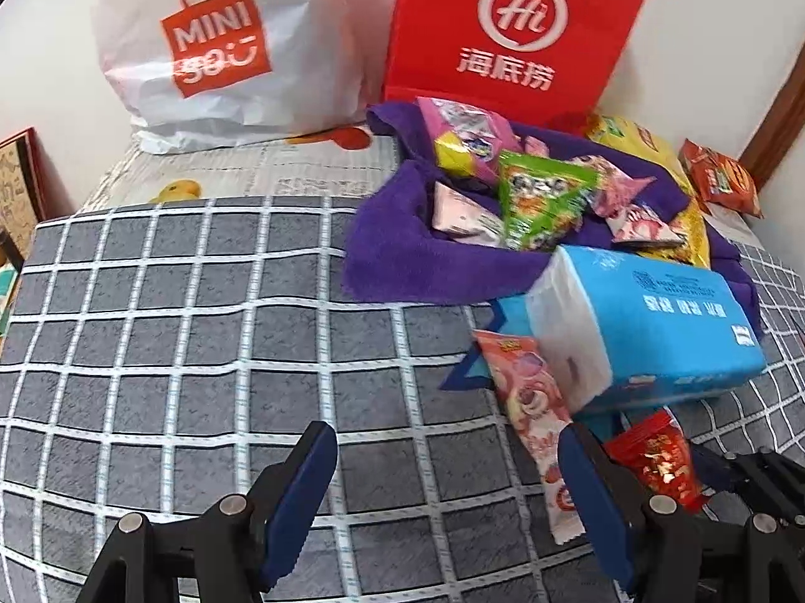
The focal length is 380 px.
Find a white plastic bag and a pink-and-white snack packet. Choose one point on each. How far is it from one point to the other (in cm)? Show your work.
White plastic bag: at (223, 35), depth ≈ 19.7 cm
Pink-and-white snack packet: at (532, 397), depth ≈ 18.6 cm
Offset across the image ≈ 34.8 cm
Depth offset = 19.7 - 18.6 = 1.1 cm
Straight-line distance = √(offset across the image² + depth offset²) = √(34.8² + 1.1²) = 34.8 cm
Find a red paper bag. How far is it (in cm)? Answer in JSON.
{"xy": [517, 4], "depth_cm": 25.1}
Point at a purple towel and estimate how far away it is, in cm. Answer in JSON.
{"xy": [396, 257], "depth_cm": 20.5}
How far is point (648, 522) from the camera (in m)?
0.066
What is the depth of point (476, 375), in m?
0.206
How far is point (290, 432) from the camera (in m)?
0.164
